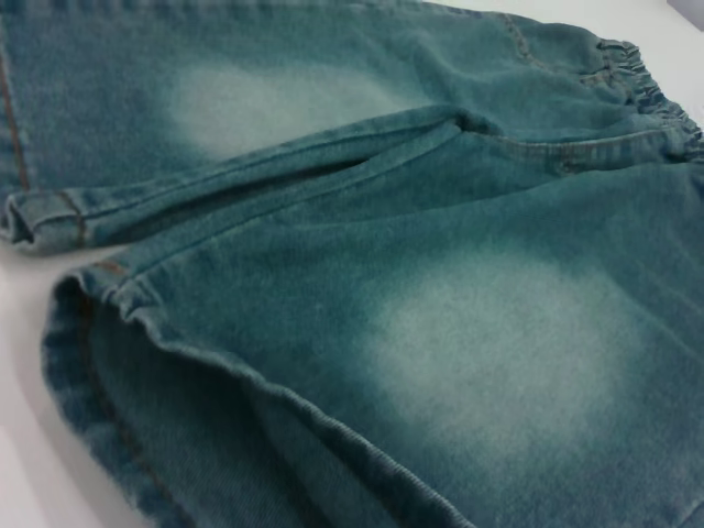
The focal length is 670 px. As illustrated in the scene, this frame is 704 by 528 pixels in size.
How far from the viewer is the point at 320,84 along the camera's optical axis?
1.204 feet

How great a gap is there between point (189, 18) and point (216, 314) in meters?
0.192

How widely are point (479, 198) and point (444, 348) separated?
0.104 meters

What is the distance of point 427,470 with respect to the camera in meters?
0.230

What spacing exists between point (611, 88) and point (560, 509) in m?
0.369

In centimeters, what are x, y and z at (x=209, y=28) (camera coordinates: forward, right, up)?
(35.5, -7.1, 12.6)

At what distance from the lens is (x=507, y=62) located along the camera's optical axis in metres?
0.481

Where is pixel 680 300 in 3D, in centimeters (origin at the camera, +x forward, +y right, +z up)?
(37.3, 18.5, -1.8)

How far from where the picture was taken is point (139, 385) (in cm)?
20.8

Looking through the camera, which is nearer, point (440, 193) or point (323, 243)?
point (323, 243)

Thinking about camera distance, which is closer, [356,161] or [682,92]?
[356,161]

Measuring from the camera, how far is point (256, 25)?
1.233 feet

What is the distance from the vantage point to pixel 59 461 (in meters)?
0.188

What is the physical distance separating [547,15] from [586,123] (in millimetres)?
199

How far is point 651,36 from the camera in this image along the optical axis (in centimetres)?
71.3

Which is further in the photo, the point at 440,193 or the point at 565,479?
the point at 440,193

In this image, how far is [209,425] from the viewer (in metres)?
0.209
